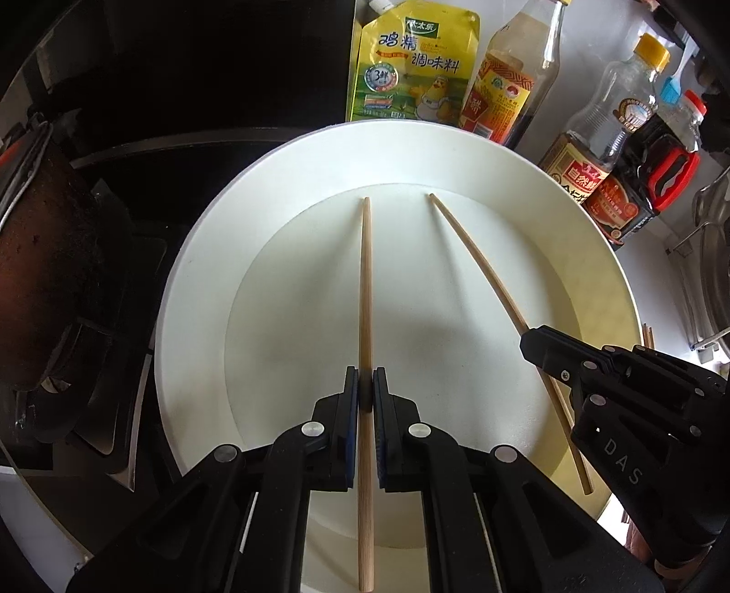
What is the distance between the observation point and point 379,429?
82 millimetres

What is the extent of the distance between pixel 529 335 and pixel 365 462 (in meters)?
0.104

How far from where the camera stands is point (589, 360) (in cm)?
9.5

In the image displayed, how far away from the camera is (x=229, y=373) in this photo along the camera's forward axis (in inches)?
5.67

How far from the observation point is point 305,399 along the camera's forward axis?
14.5 cm

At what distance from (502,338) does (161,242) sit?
0.284 meters

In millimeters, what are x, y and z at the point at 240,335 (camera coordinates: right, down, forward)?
(-74, 18, 153)

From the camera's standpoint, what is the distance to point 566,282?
0.193 metres

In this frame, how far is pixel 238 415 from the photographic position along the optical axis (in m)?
0.136

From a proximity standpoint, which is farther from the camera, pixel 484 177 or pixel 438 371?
pixel 484 177

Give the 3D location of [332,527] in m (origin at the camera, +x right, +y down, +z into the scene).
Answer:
(-0.018, 0.122, 0.117)

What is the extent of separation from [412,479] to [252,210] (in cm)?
15.3

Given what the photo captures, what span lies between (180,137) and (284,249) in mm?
263

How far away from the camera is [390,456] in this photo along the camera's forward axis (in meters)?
0.071

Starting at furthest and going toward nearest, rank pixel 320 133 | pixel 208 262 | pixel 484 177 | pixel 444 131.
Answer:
pixel 484 177
pixel 444 131
pixel 320 133
pixel 208 262

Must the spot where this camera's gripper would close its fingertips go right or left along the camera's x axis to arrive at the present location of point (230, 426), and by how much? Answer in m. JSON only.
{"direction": "left", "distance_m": 0.072}

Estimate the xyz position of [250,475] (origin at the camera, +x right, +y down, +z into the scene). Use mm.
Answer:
(-32, 48, 63)

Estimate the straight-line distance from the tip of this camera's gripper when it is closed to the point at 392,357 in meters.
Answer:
0.033

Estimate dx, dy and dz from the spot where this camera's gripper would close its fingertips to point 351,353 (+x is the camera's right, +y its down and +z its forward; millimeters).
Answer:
(-8, -7, 27)

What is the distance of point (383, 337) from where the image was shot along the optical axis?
163mm

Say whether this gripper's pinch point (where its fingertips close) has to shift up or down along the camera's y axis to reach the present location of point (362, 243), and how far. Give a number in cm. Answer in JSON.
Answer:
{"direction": "up", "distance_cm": 7.3}

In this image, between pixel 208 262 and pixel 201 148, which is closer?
pixel 208 262

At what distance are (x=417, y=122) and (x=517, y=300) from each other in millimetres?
147

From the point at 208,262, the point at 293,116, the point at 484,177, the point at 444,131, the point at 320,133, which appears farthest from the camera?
the point at 293,116

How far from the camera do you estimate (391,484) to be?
66 millimetres

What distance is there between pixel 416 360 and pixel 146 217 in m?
0.282

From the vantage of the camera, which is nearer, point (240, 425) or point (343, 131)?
point (240, 425)
